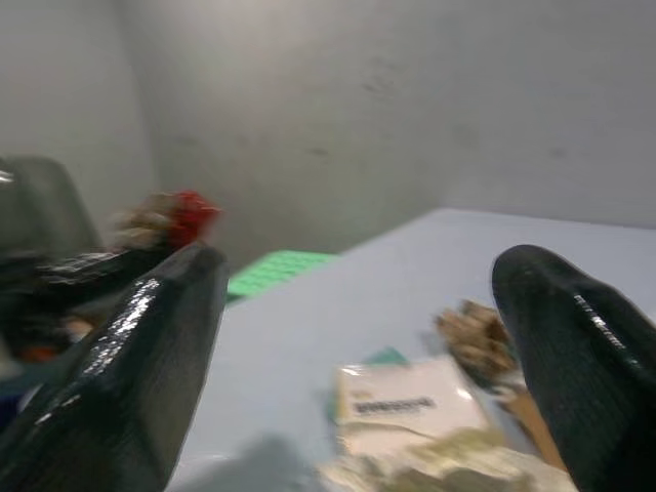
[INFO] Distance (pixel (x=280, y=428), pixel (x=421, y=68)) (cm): 77.7
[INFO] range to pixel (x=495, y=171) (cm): 85.5
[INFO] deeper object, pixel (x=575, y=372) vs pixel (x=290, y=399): pixel (x=290, y=399)
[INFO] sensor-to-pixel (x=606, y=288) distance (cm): 7.3
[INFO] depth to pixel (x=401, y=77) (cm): 88.1
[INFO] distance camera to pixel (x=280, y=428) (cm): 31.3
